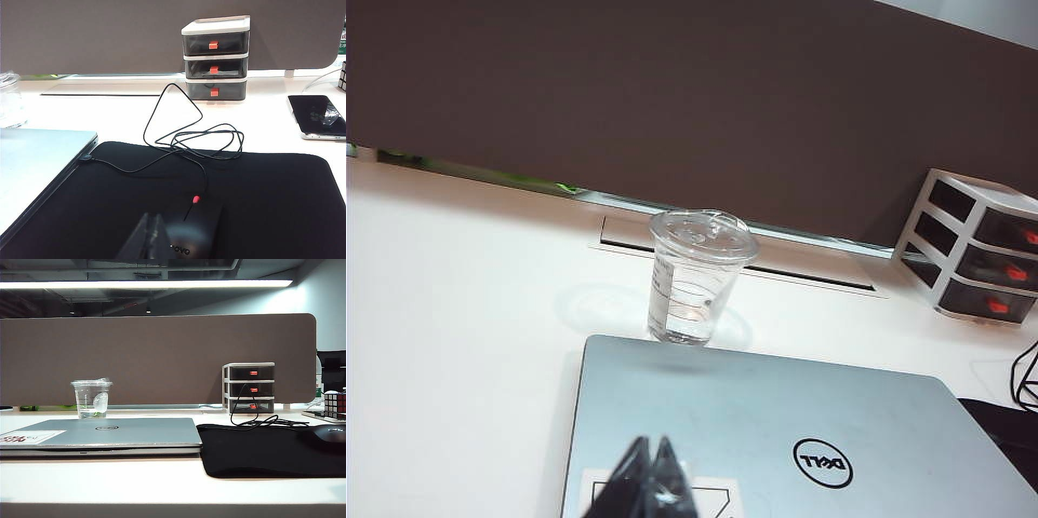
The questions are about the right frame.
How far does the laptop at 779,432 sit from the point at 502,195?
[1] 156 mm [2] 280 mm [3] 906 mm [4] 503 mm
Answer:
4
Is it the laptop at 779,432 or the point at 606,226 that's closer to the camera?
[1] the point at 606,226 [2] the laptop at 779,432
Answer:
2
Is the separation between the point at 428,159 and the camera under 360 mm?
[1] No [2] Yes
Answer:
1
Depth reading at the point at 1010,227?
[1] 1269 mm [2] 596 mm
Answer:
2
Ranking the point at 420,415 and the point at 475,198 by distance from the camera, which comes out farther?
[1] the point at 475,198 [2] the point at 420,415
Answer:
1
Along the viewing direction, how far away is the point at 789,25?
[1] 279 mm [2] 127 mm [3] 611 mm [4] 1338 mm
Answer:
3
